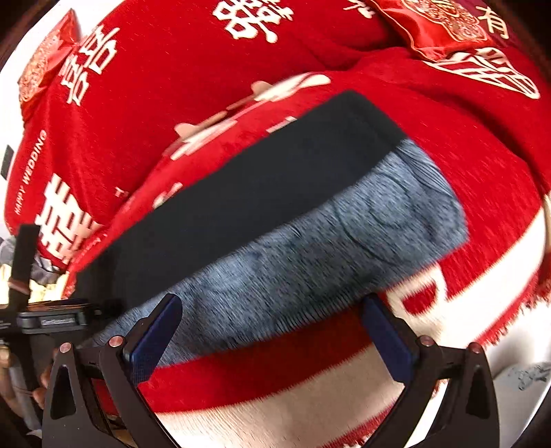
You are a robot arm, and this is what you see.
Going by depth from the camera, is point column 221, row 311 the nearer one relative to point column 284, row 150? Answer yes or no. Yes
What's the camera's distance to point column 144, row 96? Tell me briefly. Relative to the camera, point column 144, row 96 sits at a depth of 33.0 centimeters.
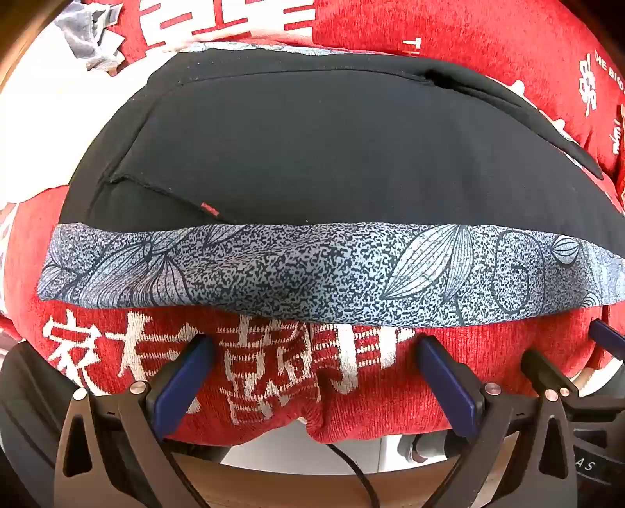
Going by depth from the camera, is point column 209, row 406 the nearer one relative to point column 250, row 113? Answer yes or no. Yes
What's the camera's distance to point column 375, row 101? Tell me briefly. Relative to the camera, point column 375, row 101 sits at a depth of 14.0 centimeters.
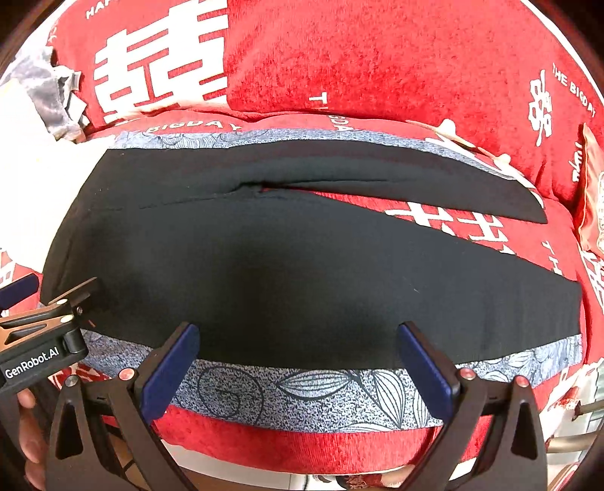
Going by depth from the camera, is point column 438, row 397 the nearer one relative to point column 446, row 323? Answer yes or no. Yes
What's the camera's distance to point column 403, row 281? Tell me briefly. Relative to the camera, point column 403, row 281 sits at a depth of 17.1 centimeters.
